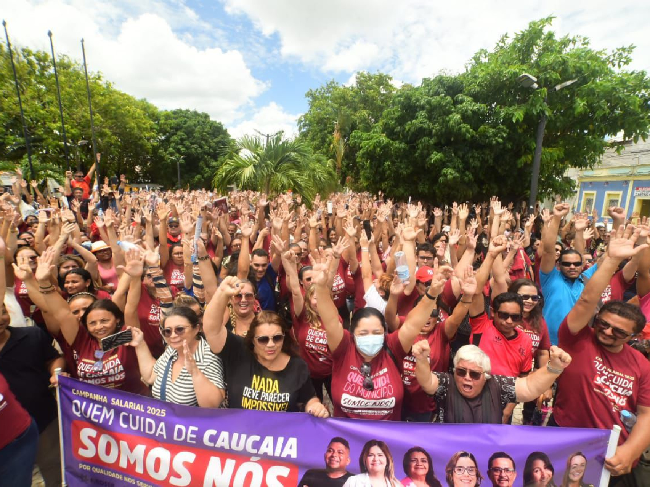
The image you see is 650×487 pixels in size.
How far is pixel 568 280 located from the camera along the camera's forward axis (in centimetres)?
396

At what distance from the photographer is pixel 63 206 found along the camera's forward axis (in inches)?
294

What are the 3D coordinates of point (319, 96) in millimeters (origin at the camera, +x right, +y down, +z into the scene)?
(-426, -11941, 27830)

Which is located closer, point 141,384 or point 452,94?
point 141,384

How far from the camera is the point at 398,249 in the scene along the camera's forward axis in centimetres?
460

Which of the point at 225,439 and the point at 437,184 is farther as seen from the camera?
the point at 437,184

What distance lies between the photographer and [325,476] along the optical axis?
226 cm

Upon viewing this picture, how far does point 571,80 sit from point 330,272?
11.0 m

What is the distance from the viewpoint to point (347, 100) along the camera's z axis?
24455mm

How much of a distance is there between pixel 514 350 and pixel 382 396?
1.23 meters

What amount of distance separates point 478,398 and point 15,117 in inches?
948

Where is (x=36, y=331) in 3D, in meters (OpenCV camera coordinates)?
(-2.20, 0.67, 2.67)

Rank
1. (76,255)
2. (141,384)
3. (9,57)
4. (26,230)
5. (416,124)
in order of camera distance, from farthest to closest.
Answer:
(9,57) → (416,124) → (26,230) → (76,255) → (141,384)

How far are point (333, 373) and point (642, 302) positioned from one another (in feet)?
11.3

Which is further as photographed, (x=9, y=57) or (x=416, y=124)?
(x=9, y=57)

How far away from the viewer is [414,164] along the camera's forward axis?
11918mm

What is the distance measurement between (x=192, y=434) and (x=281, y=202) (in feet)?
16.8

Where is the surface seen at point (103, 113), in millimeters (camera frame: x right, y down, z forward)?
(-14814, -8724, 23208)

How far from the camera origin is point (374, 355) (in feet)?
8.21

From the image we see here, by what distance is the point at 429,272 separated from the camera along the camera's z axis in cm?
390

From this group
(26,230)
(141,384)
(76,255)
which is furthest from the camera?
(26,230)

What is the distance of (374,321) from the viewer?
8.11 feet

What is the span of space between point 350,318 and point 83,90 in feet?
82.5
